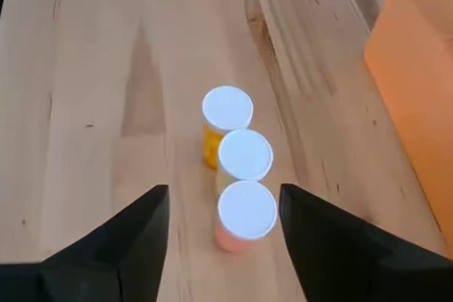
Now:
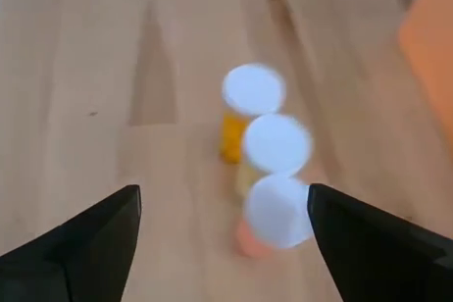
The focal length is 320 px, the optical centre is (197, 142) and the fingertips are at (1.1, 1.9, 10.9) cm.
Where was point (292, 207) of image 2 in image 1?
[259, 208]
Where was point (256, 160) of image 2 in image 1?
[227, 169]
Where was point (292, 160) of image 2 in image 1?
[258, 168]
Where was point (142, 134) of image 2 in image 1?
[133, 144]
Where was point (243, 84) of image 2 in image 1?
[218, 105]
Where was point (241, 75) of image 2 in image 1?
[217, 96]
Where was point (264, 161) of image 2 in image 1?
[233, 170]
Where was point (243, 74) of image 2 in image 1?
[218, 95]
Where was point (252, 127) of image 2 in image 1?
[225, 141]
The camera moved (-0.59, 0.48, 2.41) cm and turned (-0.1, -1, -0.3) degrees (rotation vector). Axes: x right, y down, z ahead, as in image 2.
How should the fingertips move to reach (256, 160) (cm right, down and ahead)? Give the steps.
Match in image 1: (227, 169)
Lens distortion: small
With the camera's turn undone = (227, 169) rotated by (0.1, 1, 0.3) degrees = (232, 169)
Shift in x = 232 - 256 = -24 px
Pixels from centre = 232 - 197 = 35 px
Depth = (focal length * move right - pixels from centre * move ahead) / shift = (320 * (-0.59) - 35 * 2.41) / (-24) = (-188.8 - 84.35) / (-24) = -273.15 / (-24) = 11.4 cm
Right of the camera = (x - centre x) * depth / focal length = (256 - 197) * 11.4 / 320 = 2.1 cm
Down from the camera = (y - centre y) * depth / focal length = (160 - 142) * 11.4 / 320 = 0.6 cm
Offset = (right, down, depth) - fingertips = (2.1, 0.6, 11.4) - (1.1, 1.9, 10.9) = (1.0, -1.3, 0.5) cm
Between the fingers? maybe
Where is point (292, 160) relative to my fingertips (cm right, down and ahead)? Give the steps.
Match in image 1: (258, 168)
Lens distortion: small
With the camera's turn undone = (258, 168) rotated by (0.1, 1, 0.3) degrees = (264, 168)
Shift in x = 264 - 292 = -28 px
Pixels from centre = 264 - 197 = 67 px
Depth = (focal length * move right - pixels from centre * move ahead) / shift = (320 * (-0.59) - 67 * 2.41) / (-28) = (-188.8 - 161.47) / (-28) = -350.27 / (-28) = 12.5 cm
Right of the camera = (x - centre x) * depth / focal length = (292 - 197) * 12.5 / 320 = 3.7 cm
Down from the camera = (y - centre y) * depth / focal length = (160 - 142) * 12.5 / 320 = 0.7 cm
Offset = (right, down, depth) - fingertips = (3.7, 0.7, 12.5) - (1.1, 1.9, 10.9) = (2.6, -1.2, 1.6) cm
Between the fingers? no
